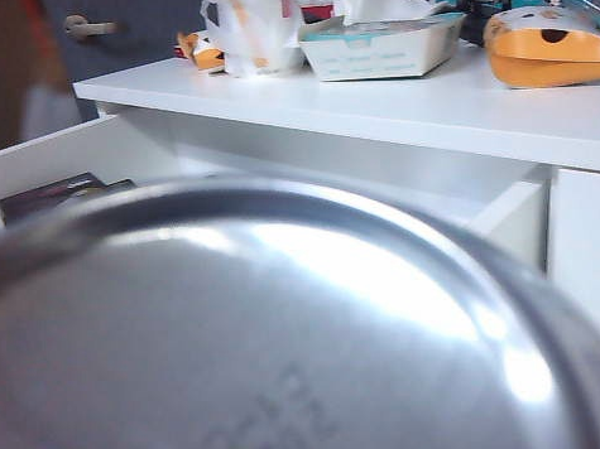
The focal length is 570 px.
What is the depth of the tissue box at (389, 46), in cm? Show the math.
Actual size ≈ 14.7 cm
Opposite edges: (304, 50), (456, 43)
Apparent size = √((456 - 304)² + (50 - 43)²) = 152 px
Depth = focal length × actual size / apparent size = 570 × 14.7 / 152 = 55.1 cm
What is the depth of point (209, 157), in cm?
65.2
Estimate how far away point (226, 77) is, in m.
0.623
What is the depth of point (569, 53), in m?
0.422
